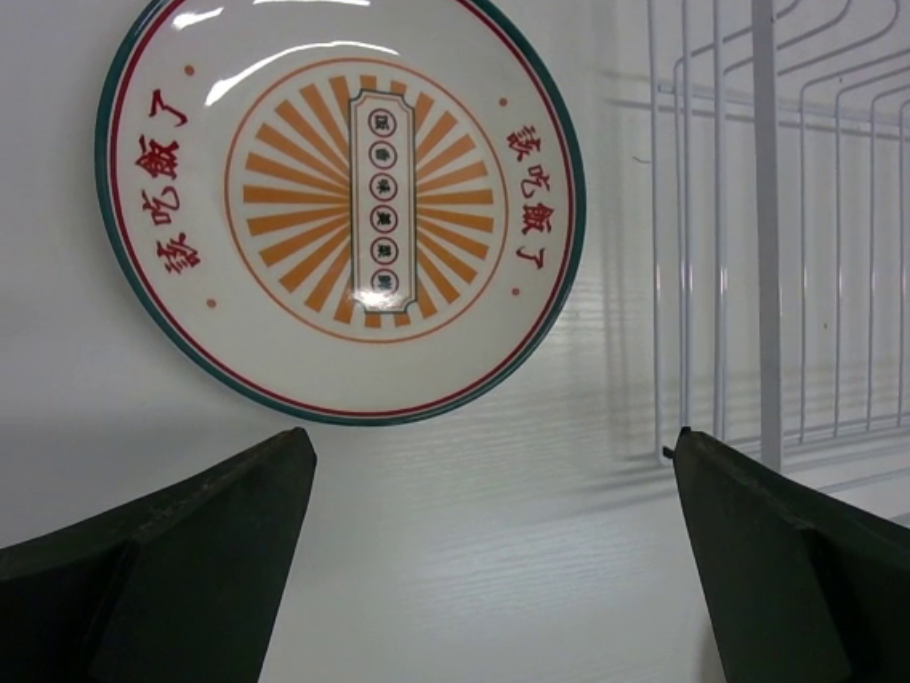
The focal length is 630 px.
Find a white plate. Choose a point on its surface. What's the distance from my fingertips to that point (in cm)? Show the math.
Where the fingertips would meet: at (490, 442), depth ≈ 14.9 cm
White plate: at (340, 175), depth ≈ 27.1 cm
Ahead = object depth - fingertip depth = 27.1 - 14.9 = 12.2 cm
Right of the fingertips ≈ -7.0 cm
Down from the fingertips ≈ -10.0 cm
Distance = sqrt(ahead^2 + right^2 + down^2) = sqrt(12.2^2 + (-7.0)^2 + (-10.0)^2) = 17.3 cm
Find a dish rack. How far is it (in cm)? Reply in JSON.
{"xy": [838, 311], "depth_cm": 40.7}
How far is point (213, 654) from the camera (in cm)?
9.9
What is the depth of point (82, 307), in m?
0.237
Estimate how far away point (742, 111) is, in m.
0.368
